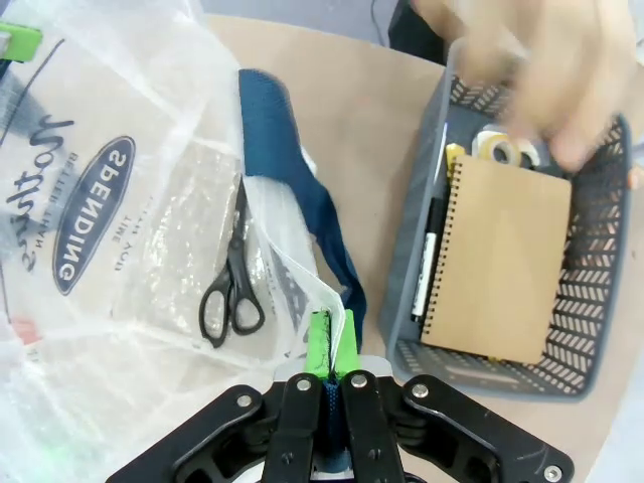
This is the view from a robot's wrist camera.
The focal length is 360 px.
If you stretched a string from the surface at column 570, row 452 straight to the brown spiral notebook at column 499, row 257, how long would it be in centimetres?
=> 35.4
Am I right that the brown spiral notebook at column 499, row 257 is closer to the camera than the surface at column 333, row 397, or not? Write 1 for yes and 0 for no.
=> 0
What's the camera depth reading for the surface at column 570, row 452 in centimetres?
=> 40.0
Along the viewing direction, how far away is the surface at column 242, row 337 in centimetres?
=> 38.8
